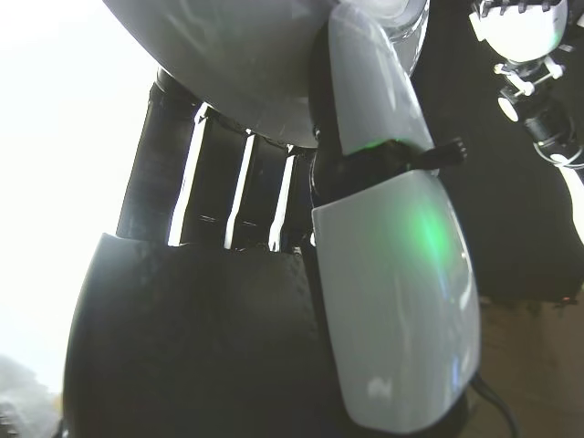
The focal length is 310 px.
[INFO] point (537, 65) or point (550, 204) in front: Point (537, 65)
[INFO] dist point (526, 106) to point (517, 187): 23.6 in
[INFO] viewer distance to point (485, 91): 36.6 in
